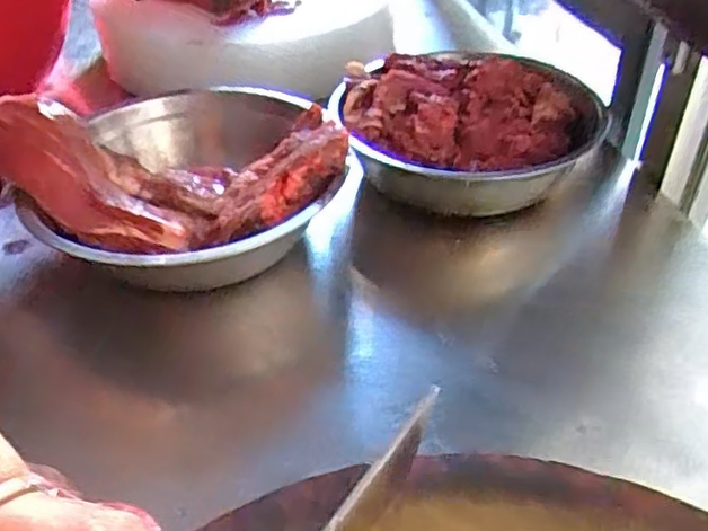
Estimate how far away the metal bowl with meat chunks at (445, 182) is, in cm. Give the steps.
Opposite edges: (349, 147), (608, 121)
Real span ≈ 23.8 cm
Span in pixels = √((608 - 349)² + (147 - 121)²) = 260 px
Focal length ≈ 690 px
Distance = focal length · real span / span in pixels = 690 · 23.8 / 260 = 63.2 cm
